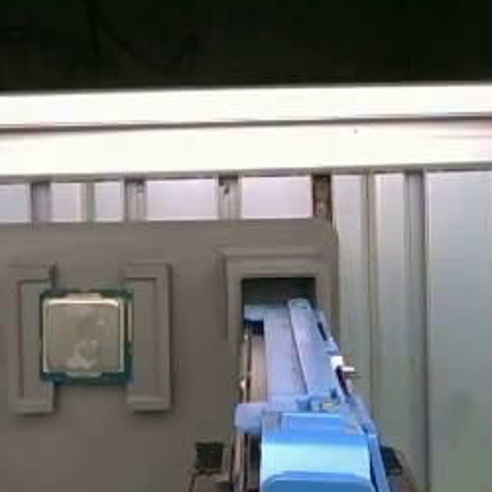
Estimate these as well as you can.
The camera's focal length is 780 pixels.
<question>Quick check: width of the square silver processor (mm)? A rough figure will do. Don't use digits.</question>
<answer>thirty-four millimetres</answer>
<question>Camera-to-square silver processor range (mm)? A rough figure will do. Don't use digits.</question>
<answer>three hundred ten millimetres</answer>
